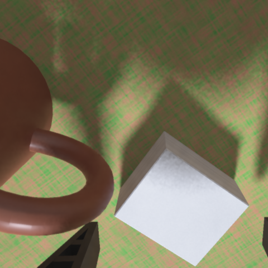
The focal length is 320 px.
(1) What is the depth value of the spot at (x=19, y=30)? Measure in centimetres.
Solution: 14.7cm
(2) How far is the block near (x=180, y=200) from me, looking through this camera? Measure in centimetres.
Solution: 13.6cm
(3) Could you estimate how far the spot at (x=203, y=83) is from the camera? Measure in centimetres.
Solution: 14.9cm
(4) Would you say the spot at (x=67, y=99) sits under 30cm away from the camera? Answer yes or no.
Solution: Yes
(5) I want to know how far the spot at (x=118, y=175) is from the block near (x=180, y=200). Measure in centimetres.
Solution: 3.9cm
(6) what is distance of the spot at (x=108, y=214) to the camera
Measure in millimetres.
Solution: 170mm
